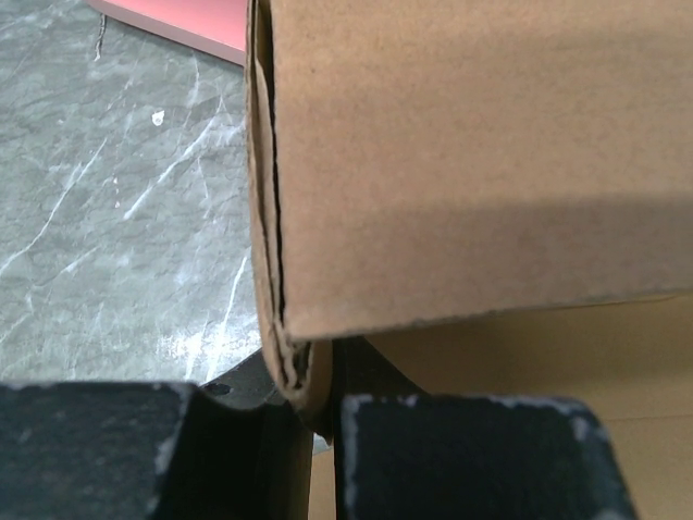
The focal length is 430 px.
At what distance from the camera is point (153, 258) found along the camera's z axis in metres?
0.243

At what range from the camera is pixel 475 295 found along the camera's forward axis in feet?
0.227

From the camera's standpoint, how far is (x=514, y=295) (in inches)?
2.72

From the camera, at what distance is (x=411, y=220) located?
72mm

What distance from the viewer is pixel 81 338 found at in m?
0.232

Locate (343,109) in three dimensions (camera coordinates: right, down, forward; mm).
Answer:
(-1, -27, 77)

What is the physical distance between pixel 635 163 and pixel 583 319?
18.6 cm

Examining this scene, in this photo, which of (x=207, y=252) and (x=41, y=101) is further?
(x=41, y=101)

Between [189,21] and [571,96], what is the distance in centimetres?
24.8

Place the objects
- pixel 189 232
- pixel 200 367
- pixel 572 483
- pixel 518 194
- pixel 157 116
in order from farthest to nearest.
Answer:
pixel 157 116 → pixel 189 232 → pixel 200 367 → pixel 518 194 → pixel 572 483

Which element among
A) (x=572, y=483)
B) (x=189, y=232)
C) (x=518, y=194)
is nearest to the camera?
(x=572, y=483)

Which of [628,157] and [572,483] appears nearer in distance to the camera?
[572,483]

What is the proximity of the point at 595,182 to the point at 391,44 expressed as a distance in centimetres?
4.4

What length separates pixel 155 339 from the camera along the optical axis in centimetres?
23.1

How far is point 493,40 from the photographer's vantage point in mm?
80

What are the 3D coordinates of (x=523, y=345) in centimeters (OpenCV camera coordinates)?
(9.6, 4.6, 23.0)

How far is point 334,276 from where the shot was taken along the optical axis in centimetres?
7.0

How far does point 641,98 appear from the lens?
0.250 ft

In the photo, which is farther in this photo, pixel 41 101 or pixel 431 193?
pixel 41 101

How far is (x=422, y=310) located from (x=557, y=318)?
196 mm

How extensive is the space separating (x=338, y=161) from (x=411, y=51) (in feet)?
0.085

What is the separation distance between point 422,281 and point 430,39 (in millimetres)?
46

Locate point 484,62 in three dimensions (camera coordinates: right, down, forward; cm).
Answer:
(2.6, -3.7, 7.9)
